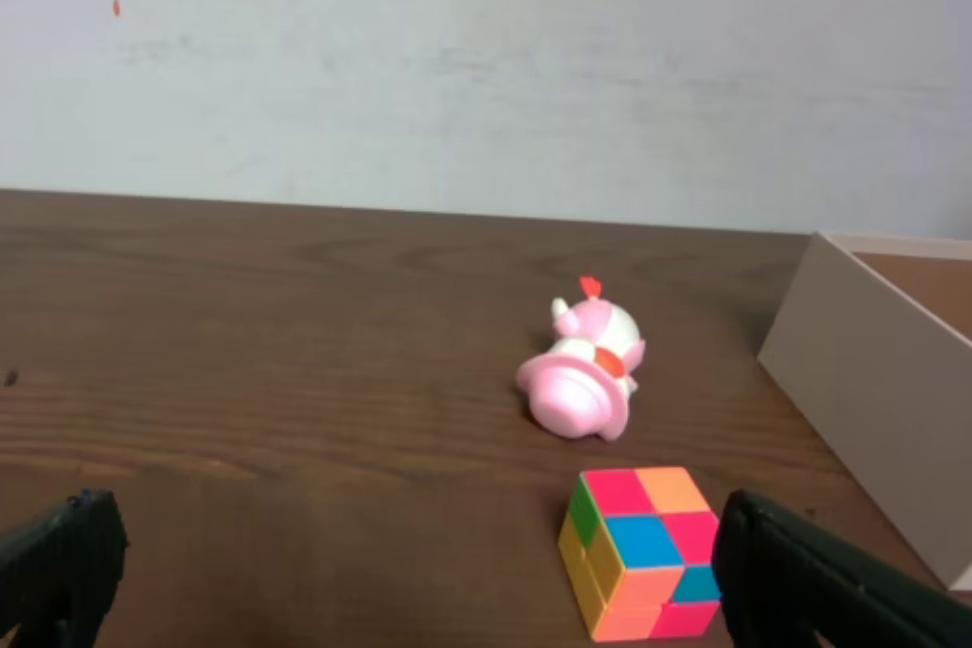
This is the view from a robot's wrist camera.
| the colour cube offset above or below gripper aim (wrist camera) (cm) | 11.7 down |
| left/right shift for the white-and-pink duck toy (cm) | 9.2 right |
| the colour cube offset from the gripper tips along pointing direction (cm) | 10.9 |
| the white-and-pink duck toy offset from the gripper tips along pointing direction (cm) | 21.6 |
